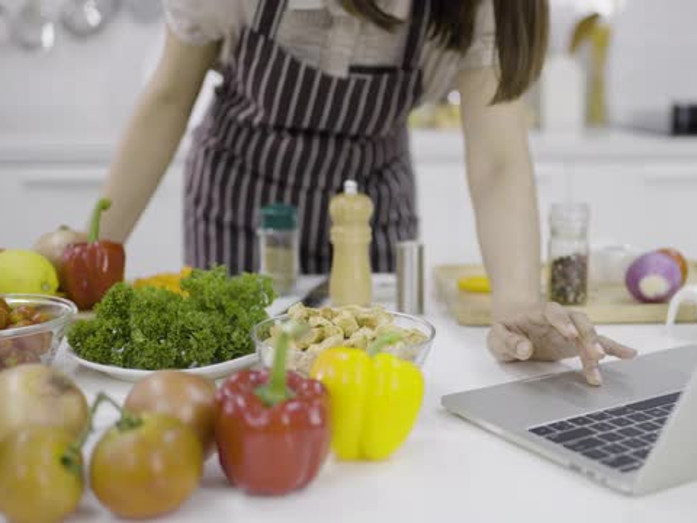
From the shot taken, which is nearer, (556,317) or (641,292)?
(556,317)

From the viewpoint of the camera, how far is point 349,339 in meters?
0.96

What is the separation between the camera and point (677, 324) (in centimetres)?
128

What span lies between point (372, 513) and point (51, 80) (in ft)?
8.91

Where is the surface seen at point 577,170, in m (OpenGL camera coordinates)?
(0.62, 0.25, -2.67)

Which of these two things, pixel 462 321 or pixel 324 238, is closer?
pixel 462 321

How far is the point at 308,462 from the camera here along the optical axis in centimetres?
73

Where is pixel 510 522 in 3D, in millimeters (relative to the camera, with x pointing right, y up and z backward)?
(116, -187, -703)

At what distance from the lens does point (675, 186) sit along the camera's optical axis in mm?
2688

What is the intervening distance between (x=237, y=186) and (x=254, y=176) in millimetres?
38

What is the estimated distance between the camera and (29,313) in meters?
1.02

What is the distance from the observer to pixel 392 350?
0.90m

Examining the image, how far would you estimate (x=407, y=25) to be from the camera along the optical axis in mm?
1536

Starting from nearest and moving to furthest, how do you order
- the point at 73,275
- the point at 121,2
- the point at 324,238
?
the point at 73,275 < the point at 324,238 < the point at 121,2

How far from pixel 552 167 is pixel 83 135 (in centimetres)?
134

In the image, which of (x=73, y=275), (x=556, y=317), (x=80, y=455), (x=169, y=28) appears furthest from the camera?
(x=169, y=28)

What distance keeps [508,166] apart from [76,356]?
0.67 metres

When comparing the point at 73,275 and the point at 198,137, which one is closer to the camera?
the point at 73,275

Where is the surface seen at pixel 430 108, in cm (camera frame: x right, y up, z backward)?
(26, 48, -308)

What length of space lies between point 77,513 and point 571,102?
2.52 m

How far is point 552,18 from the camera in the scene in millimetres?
3208

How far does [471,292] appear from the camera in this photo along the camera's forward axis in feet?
4.64

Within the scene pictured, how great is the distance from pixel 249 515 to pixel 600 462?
0.28 m
